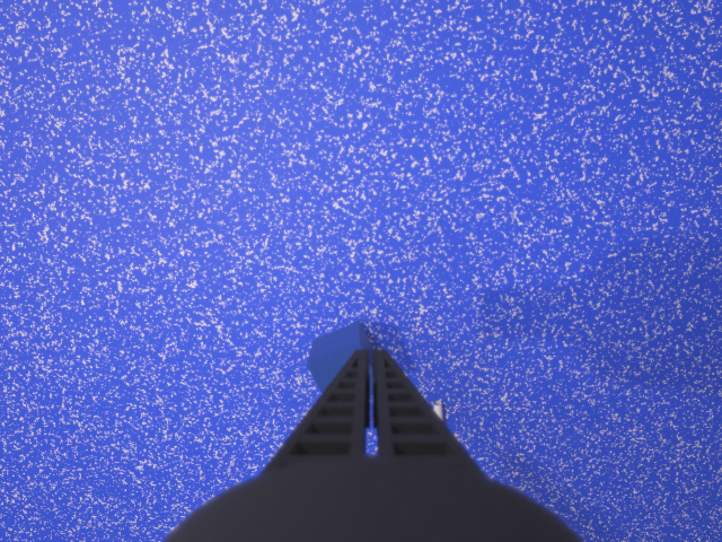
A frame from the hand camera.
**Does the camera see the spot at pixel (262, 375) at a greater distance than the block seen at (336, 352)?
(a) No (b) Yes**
b

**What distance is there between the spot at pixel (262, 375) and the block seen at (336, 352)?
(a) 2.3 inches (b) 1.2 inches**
a

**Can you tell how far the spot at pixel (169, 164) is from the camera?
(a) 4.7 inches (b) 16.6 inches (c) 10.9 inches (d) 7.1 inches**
d

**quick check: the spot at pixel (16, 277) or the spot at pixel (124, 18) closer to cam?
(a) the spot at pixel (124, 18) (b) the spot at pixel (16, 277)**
a

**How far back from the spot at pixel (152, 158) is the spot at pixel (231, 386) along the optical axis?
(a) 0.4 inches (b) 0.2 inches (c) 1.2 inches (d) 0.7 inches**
c

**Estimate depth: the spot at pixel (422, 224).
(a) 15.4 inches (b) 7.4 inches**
b

